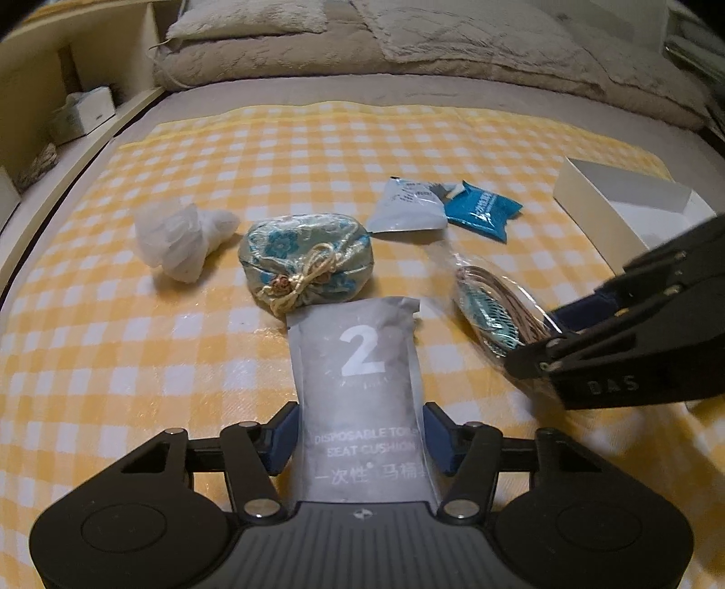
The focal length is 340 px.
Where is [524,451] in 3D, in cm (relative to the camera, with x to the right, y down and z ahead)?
(5.0, 3.7, 9.0)

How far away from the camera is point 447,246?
0.865ft

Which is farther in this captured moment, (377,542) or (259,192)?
(259,192)

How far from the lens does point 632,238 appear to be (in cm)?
21.2

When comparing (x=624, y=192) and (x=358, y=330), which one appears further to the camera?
(x=624, y=192)

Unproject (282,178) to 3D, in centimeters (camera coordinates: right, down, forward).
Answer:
(-8.1, -15.5, 31.3)

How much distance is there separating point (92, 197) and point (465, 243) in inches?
16.98

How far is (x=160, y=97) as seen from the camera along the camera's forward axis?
549mm

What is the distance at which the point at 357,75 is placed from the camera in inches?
23.54

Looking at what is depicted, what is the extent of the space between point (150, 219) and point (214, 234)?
0.052m

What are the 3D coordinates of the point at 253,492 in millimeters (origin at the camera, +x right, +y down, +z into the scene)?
(-24, 36, 66)

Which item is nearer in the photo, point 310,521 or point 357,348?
point 310,521

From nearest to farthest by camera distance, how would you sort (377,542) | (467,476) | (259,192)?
(377,542) → (467,476) → (259,192)

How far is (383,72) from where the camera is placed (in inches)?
24.13

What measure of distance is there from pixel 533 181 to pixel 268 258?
1.085ft

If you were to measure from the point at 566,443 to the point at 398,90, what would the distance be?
66.2cm

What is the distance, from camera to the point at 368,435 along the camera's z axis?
0.453 ft

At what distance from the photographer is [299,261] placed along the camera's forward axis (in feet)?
0.620

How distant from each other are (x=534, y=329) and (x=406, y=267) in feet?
0.345

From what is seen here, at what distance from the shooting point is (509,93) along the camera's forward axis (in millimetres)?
569

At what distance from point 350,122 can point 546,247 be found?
314 millimetres

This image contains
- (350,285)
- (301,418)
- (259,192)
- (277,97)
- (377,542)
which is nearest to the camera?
(377,542)

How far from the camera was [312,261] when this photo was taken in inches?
7.42
